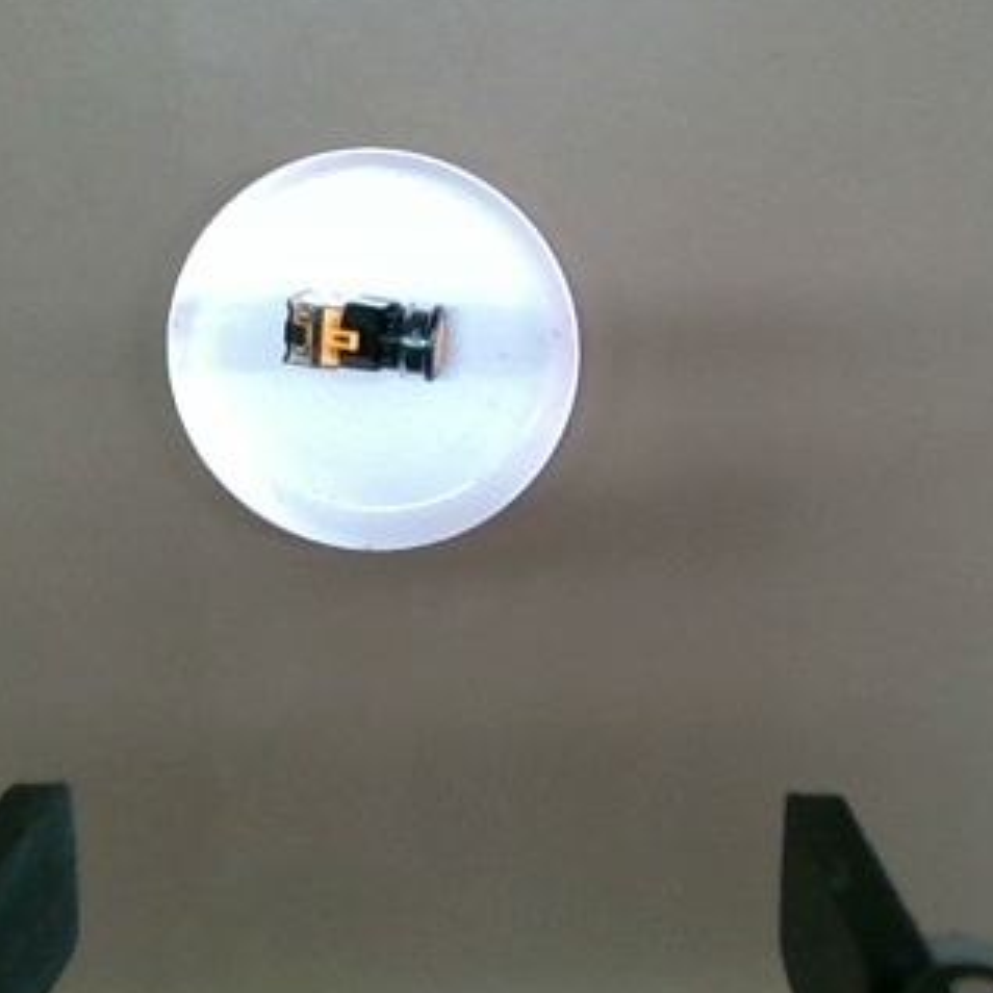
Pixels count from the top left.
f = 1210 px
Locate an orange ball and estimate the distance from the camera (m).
no orange ball in view
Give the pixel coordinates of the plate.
column 373, row 479
